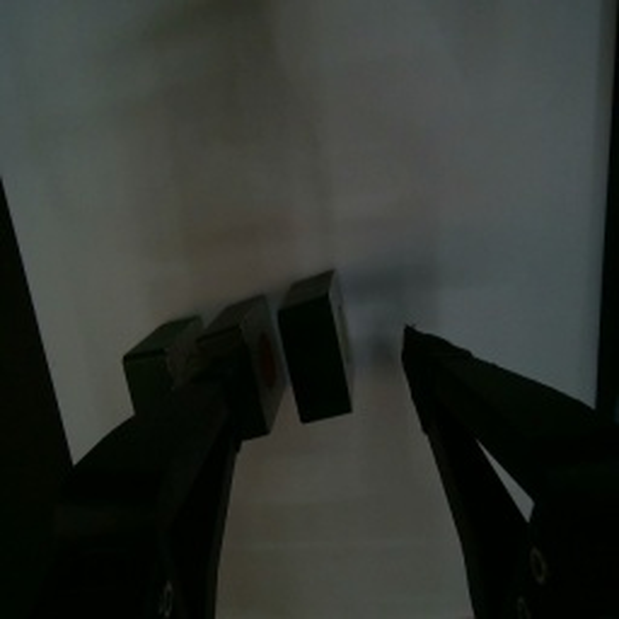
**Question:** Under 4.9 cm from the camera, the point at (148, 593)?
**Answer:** nope

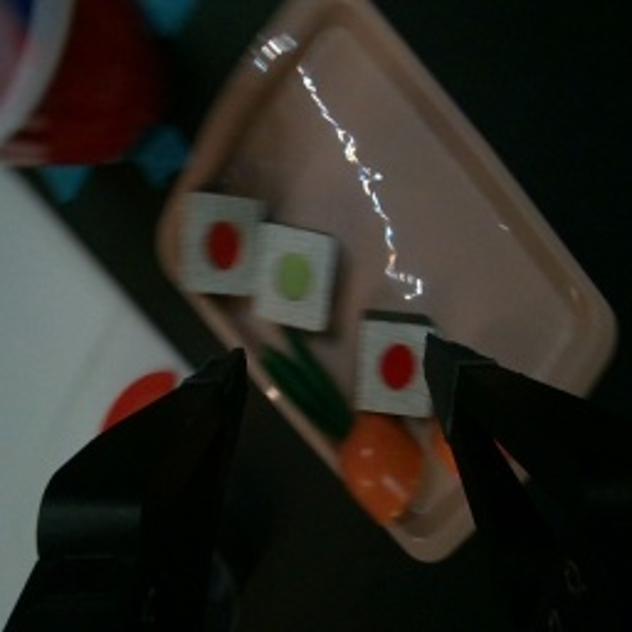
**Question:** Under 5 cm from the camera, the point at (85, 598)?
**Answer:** nope

